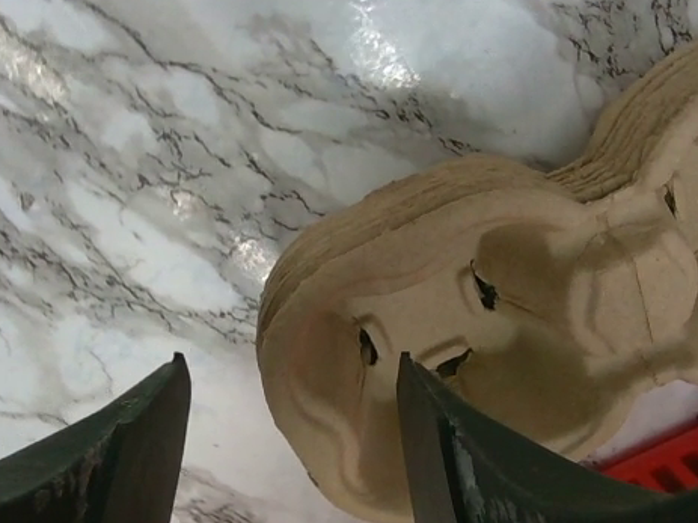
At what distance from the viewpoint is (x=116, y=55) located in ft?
0.62

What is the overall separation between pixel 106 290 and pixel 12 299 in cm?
3.7

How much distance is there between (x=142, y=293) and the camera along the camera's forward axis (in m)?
0.23

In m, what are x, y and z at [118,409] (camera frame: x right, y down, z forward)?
(-0.042, 0.027, 0.104)

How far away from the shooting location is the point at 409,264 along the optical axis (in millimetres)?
154

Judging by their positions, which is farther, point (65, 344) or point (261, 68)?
point (65, 344)

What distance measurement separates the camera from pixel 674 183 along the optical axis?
0.20 metres

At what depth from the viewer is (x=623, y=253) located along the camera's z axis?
0.540 feet

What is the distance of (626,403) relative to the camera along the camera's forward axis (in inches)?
7.34

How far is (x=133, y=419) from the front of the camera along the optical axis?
3.88 inches

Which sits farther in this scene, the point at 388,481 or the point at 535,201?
the point at 388,481

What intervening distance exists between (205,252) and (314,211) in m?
0.04

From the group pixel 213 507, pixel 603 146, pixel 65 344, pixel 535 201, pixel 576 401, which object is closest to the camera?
pixel 535 201

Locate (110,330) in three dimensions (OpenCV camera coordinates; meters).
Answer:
(-0.097, 0.028, 0.235)

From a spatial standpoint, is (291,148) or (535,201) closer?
(535,201)

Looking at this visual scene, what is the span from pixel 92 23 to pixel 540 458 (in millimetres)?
181

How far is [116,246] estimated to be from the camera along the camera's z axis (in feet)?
0.72

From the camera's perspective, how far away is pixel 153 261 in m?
0.22

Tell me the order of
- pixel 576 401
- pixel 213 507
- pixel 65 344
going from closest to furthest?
pixel 576 401, pixel 65 344, pixel 213 507

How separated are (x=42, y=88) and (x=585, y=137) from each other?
18.9cm

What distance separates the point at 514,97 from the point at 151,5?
0.12 m

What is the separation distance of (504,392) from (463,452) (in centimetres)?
12.6

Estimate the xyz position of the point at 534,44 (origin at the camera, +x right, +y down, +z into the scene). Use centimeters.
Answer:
(6.1, -7.2, 20.4)
